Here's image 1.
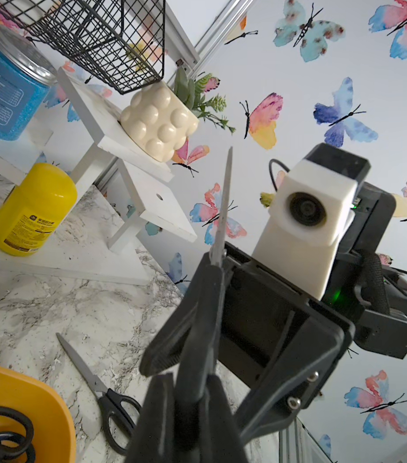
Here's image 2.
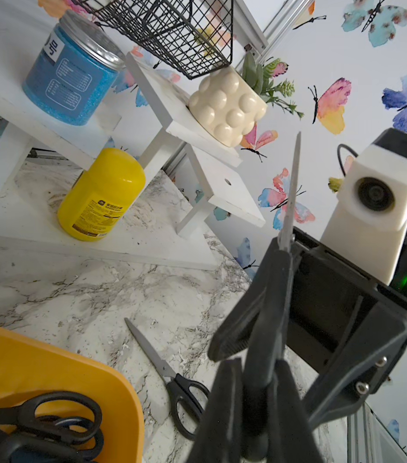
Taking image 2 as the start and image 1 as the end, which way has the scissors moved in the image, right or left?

left

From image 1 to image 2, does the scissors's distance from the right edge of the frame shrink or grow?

shrink

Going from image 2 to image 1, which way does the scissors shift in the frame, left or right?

left

